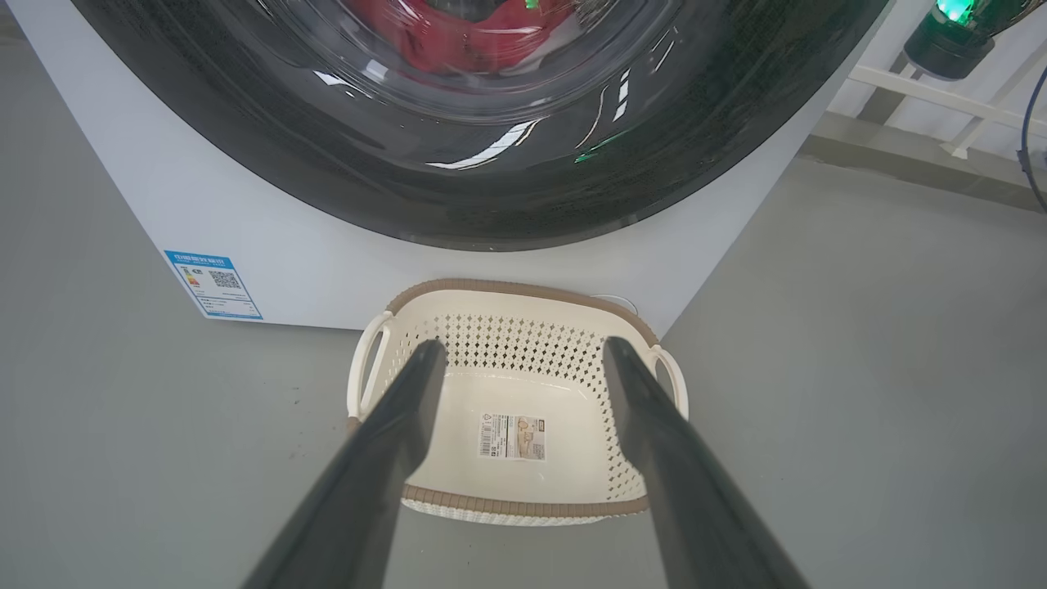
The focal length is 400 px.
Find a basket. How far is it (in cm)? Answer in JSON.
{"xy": [521, 332], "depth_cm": 47.4}
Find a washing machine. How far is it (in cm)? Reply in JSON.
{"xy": [357, 148], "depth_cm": 28.0}
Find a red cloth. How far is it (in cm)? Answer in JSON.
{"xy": [445, 43], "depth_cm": 32.3}
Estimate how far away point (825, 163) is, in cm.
109.8
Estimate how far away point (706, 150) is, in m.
0.270
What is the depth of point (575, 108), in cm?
28.7
